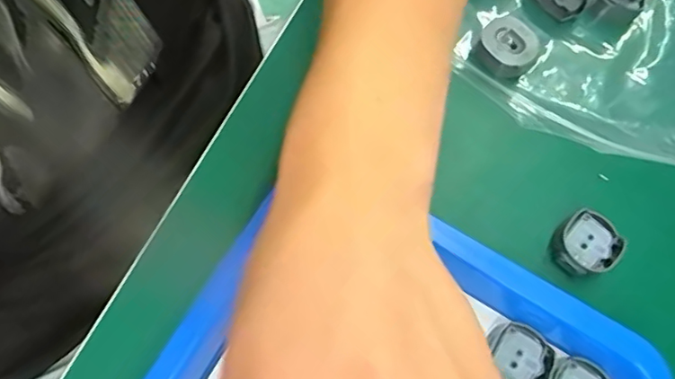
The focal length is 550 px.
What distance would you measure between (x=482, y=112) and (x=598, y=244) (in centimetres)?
7.8

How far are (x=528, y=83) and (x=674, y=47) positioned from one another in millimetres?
80

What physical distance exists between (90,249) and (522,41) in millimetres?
290

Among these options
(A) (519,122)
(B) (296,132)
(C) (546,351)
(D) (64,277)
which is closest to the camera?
(B) (296,132)

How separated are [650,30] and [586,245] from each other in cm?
12.3

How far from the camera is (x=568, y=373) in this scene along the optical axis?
0.234 meters

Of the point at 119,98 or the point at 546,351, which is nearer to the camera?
the point at 546,351

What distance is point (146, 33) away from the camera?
10.53 inches

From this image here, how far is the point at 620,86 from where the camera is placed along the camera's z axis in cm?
28.0

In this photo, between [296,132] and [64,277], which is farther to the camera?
[64,277]

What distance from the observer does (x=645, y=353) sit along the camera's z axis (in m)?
0.224

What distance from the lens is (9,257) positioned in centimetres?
34.2

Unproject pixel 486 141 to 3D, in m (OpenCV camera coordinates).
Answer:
(0.073, -0.025, 0.272)

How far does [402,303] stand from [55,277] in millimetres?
278

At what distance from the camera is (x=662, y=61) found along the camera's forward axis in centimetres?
28.0

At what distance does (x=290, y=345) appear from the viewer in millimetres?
150

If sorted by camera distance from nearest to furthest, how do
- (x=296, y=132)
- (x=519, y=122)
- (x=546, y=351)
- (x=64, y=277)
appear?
(x=296, y=132)
(x=546, y=351)
(x=519, y=122)
(x=64, y=277)

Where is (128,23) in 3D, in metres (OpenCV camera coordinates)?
(-0.101, -0.080, 0.256)

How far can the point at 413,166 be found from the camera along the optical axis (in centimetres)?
18.2

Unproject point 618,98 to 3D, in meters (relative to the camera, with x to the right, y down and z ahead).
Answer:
(0.140, -0.046, 0.277)

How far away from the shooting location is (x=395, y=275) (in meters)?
0.166

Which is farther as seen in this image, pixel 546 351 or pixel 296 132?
pixel 546 351

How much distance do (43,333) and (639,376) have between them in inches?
13.41
